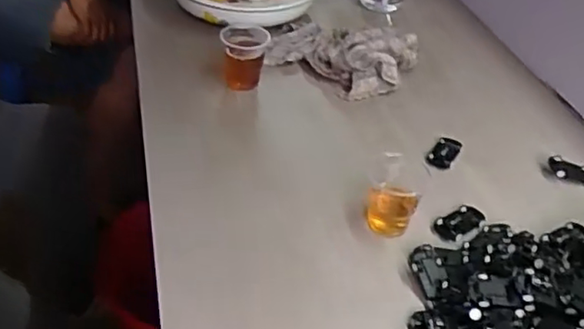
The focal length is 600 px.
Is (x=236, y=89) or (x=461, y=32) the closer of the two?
(x=236, y=89)

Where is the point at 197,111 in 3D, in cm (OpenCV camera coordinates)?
(-13.7, -7.6, 86.9)

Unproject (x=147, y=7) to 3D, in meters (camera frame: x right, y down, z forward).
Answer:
(-0.240, -0.261, 1.004)

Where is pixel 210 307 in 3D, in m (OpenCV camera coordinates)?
(-0.078, 0.137, 0.579)

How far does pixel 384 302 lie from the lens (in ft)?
1.91

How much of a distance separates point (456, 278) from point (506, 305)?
57 millimetres

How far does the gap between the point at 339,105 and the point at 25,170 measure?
66.5 centimetres

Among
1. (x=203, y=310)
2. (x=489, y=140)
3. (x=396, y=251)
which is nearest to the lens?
(x=203, y=310)

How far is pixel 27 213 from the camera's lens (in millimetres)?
1147

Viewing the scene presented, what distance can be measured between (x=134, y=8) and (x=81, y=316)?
0.58m

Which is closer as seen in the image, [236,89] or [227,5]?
[236,89]

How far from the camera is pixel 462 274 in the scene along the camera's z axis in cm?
57.7

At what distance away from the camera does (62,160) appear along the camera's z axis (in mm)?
1191

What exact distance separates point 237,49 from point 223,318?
372mm

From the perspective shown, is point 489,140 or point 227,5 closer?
point 489,140

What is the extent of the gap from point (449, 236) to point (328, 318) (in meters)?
0.17

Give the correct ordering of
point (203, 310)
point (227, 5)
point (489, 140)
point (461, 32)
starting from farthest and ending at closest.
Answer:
point (461, 32), point (227, 5), point (489, 140), point (203, 310)

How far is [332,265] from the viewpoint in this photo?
2.059ft

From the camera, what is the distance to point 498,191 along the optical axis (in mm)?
727

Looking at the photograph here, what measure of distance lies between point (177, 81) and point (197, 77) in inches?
1.39

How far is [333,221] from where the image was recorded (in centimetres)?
67.0

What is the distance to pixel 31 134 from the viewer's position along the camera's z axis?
1.17 meters

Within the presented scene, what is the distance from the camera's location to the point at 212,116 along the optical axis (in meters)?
0.86
